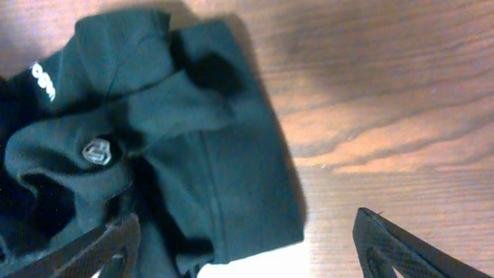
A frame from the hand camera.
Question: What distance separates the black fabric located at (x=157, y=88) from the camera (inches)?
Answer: It's roughly 6.7 inches from the lens.

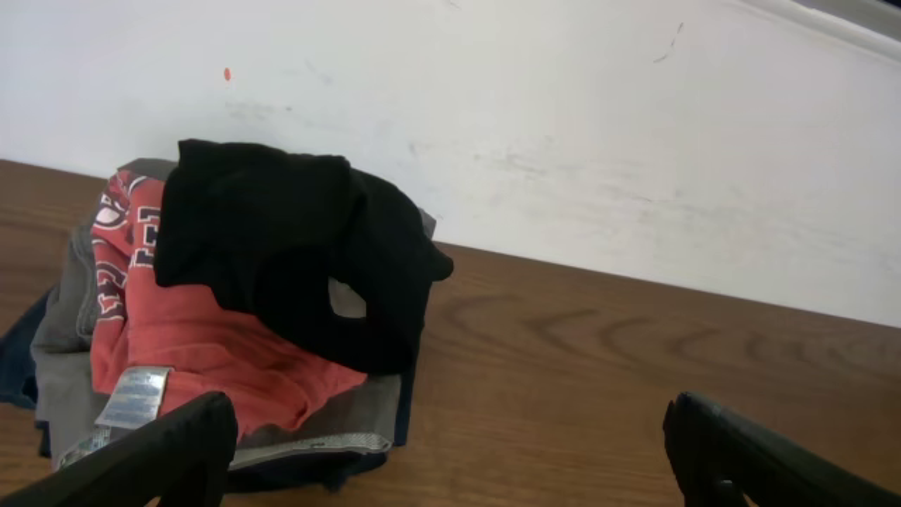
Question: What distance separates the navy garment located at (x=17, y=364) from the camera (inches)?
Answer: It's roughly 13.1 inches from the lens.

